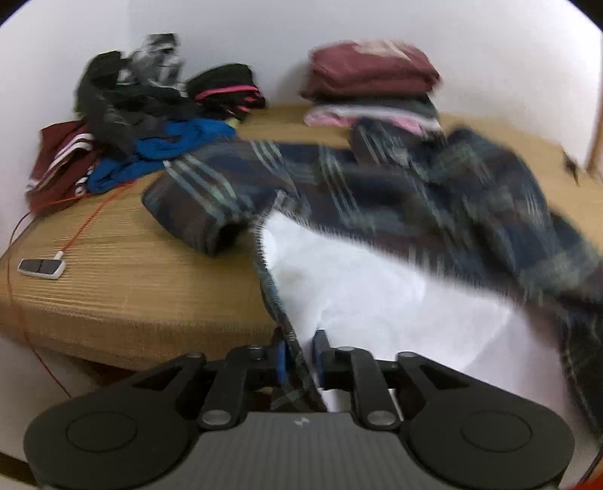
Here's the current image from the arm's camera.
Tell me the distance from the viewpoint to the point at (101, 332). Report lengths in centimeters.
21.0 cm
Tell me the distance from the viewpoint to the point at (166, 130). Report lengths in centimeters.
48.8 cm
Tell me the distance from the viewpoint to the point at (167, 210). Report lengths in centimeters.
26.7 cm
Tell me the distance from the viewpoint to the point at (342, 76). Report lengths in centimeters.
53.2 cm
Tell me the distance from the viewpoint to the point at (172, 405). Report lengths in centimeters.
6.0 cm
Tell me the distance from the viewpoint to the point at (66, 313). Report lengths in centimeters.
21.1 cm
